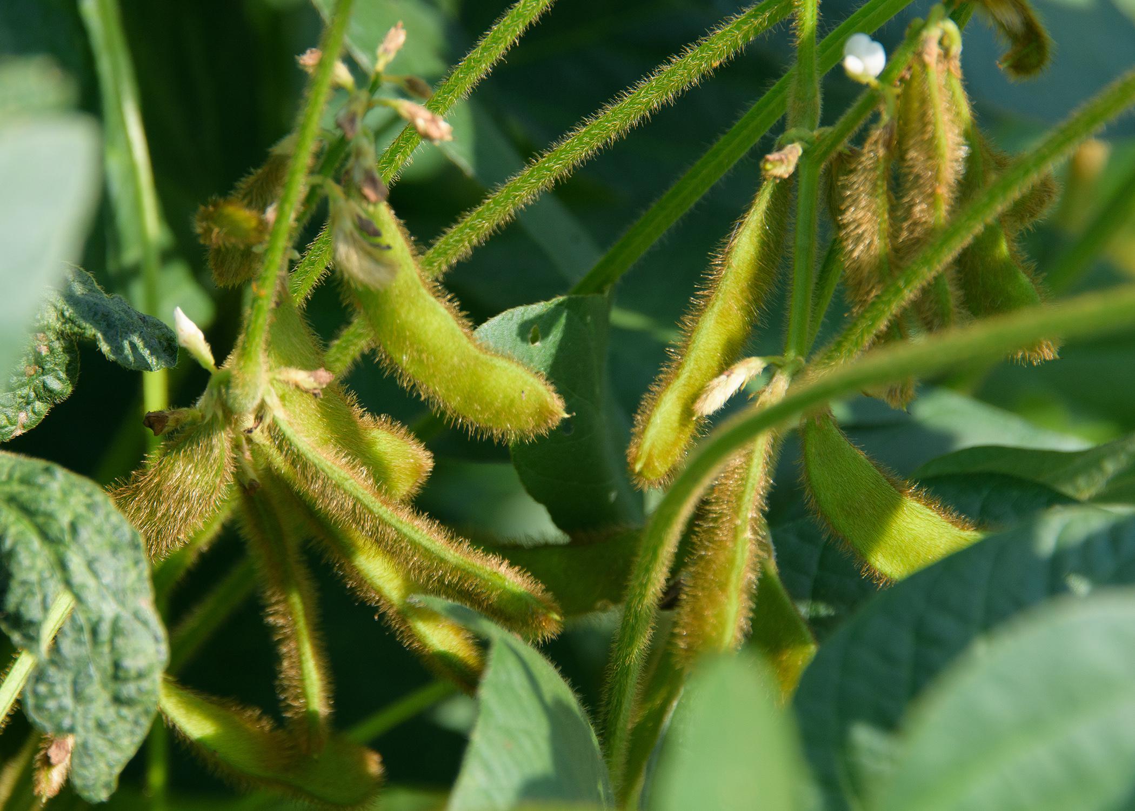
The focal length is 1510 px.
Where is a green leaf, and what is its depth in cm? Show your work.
Location: (591, 407)
Opposite edges: (547, 302), (593, 530)
Apparent size = sqrt((593 - 547)^2 + (530 - 302)^2) = 233 px
Real size: about 3.6 cm
Distance = focal length * real size / apparent size = 1510 * 3.6 / 233 = 23.3 cm
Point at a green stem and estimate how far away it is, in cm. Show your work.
Location: (802, 256)
Opposite edges: (796, 356), (809, 149)
Apparent size = sqrt((809 - 796)^2 + (356 - 149)^2) = 207 px
Real size: about 2.8 cm
Distance = focal length * real size / apparent size = 1510 * 2.8 / 207 = 20.4 cm
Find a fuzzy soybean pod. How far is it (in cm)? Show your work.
Location: (709, 336)
Opposite edges: (639, 482), (787, 179)
Apparent size = sqrt((787 - 639)^2 + (482 - 179)^2) = 337 px
Real size: about 4.7 cm
Distance = focal length * real size / apparent size = 1510 * 4.7 / 337 = 21.1 cm
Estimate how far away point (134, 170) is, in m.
0.28
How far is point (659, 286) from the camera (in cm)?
31.5
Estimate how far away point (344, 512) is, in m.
0.20
